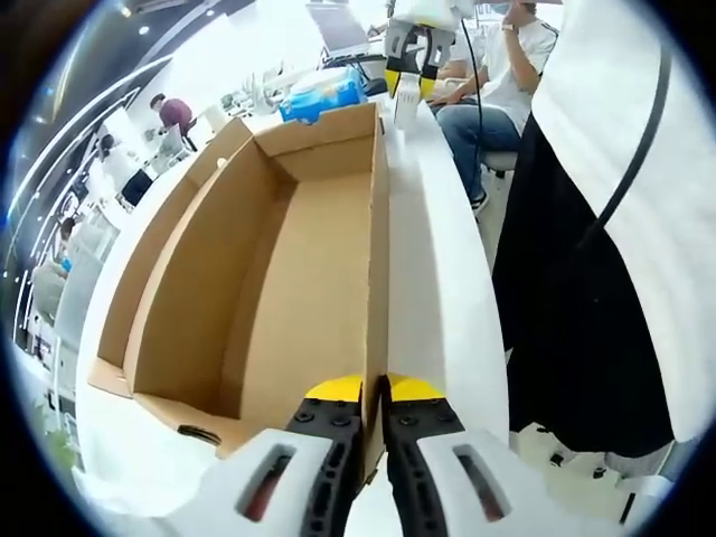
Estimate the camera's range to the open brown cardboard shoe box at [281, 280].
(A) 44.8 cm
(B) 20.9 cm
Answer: B
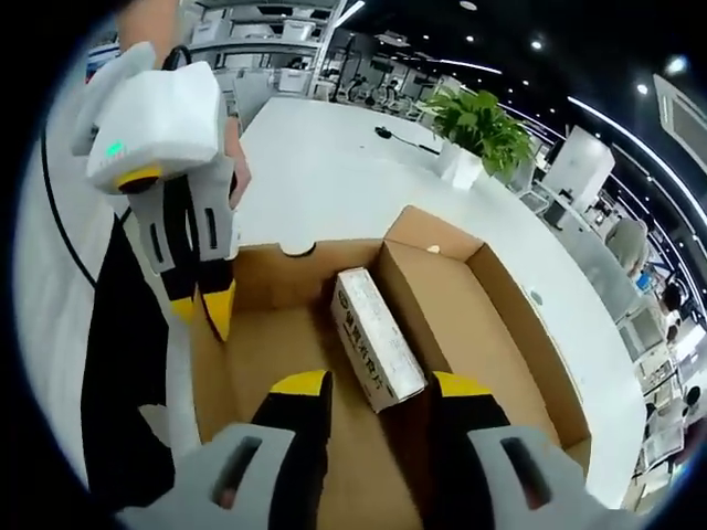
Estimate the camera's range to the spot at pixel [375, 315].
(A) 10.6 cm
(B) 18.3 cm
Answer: B
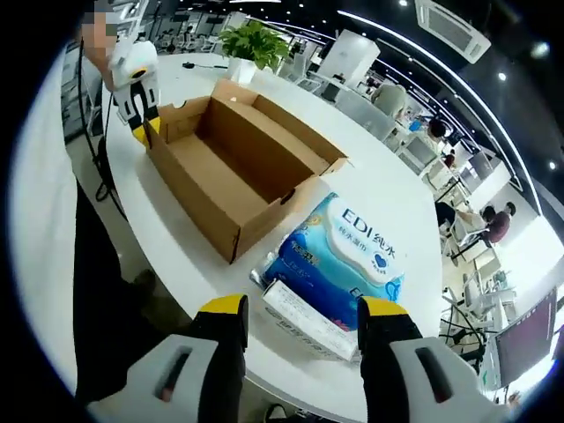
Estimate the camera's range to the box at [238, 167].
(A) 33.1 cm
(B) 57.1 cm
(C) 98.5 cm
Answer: A
